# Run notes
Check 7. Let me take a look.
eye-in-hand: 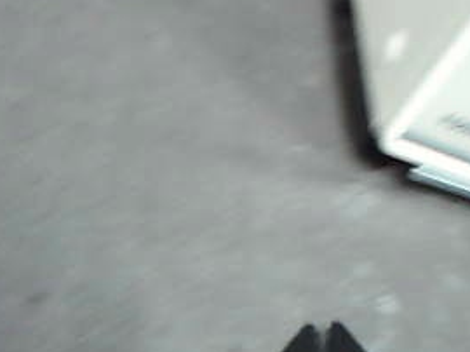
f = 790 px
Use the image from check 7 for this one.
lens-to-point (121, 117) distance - 0.368 metres
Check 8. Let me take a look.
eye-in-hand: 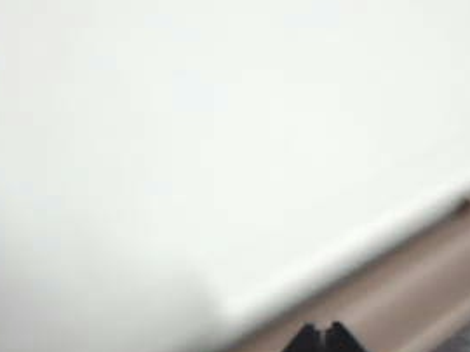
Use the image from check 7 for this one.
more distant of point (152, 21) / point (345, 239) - point (152, 21)
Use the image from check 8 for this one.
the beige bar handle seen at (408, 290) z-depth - 0.198 metres
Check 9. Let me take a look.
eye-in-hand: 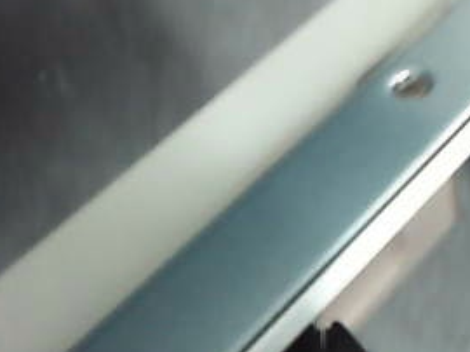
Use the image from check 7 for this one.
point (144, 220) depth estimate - 0.331 metres
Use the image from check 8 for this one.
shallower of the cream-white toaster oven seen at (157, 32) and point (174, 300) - point (174, 300)
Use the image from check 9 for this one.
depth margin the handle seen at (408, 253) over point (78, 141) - 0.095 metres
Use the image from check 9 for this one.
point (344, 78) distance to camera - 0.153 metres
